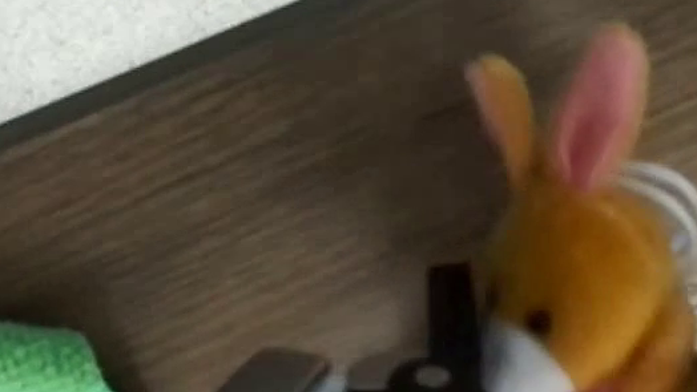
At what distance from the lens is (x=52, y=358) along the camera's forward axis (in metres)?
0.184

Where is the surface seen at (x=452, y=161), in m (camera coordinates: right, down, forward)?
(0.020, -0.007, 0.186)

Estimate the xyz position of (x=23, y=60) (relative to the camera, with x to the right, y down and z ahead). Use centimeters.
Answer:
(-27.0, -11.3, 85.4)

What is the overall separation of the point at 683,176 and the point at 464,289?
0.227 feet

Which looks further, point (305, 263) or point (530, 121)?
point (305, 263)

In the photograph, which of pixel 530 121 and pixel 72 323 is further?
pixel 72 323

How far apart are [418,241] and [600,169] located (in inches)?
1.90

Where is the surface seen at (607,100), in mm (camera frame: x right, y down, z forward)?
(42, -15, 154)

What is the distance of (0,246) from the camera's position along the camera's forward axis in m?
0.182

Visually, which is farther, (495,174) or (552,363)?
(495,174)

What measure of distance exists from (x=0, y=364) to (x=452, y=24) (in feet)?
0.335

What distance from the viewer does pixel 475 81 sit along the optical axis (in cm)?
16.7

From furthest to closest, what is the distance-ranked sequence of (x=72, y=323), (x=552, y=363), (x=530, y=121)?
(x=72, y=323) → (x=530, y=121) → (x=552, y=363)

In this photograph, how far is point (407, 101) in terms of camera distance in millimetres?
180

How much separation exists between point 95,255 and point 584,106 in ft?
0.305

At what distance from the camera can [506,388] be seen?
0.139 m

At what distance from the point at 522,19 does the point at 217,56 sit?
55 mm

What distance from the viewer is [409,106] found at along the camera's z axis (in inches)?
7.11

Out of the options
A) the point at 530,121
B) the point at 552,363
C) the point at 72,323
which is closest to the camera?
the point at 552,363

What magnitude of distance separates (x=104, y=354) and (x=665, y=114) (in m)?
0.119

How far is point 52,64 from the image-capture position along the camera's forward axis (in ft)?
2.811

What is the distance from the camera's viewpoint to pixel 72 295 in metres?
0.187

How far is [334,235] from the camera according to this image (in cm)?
18.9
